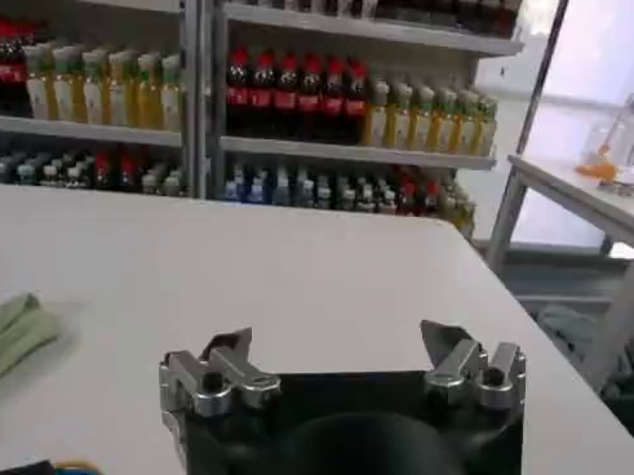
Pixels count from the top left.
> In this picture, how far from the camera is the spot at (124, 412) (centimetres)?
28.6 cm
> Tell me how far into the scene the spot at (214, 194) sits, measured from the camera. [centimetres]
134.3 cm
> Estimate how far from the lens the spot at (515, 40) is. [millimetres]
1277 mm
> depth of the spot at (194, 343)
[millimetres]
355 mm
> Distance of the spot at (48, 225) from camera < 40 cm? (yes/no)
no
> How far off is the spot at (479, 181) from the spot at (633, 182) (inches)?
34.9 in
